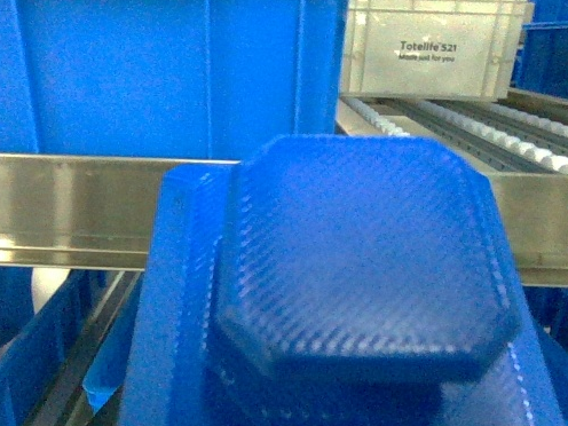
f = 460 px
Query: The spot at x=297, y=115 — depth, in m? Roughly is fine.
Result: Its depth is about 0.35 metres.
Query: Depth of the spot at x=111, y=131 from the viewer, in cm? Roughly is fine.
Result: The depth is 35 centimetres.
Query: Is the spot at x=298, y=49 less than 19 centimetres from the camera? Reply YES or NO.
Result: NO
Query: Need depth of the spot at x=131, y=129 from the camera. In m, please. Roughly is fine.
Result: The depth is 0.35 metres.
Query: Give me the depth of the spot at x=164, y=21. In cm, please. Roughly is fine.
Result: It's about 32 centimetres away.
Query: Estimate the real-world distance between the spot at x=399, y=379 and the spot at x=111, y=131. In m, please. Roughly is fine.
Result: That's roughly 0.34 metres.
